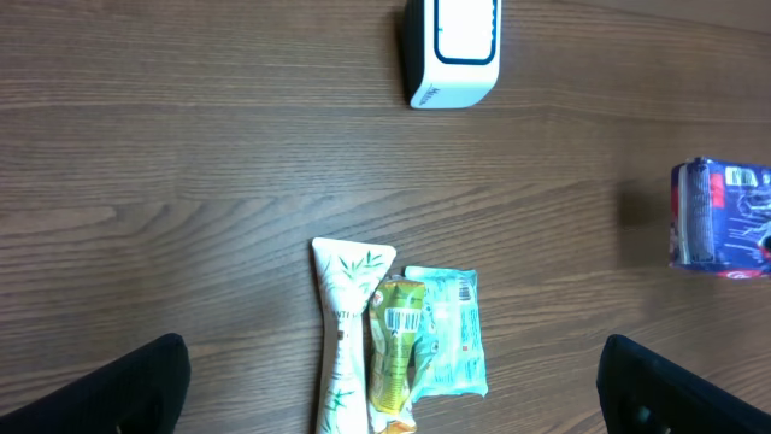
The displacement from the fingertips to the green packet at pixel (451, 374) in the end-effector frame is 6.1 centimeters right, 22.3 centimeters down and 19.6 centimeters forward.
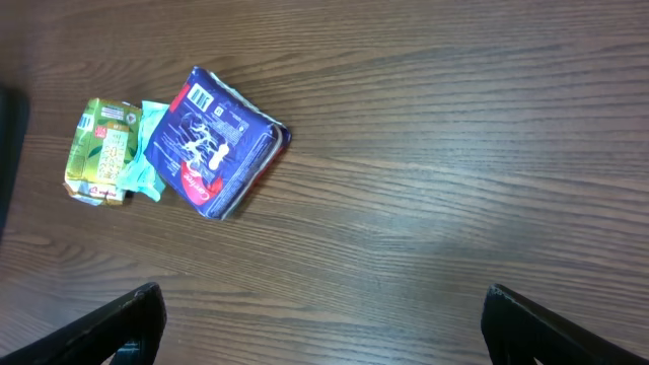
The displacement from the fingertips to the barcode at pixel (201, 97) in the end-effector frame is 13.2 centimeters left, 0.6 centimeters up and 28.7 centimeters forward.
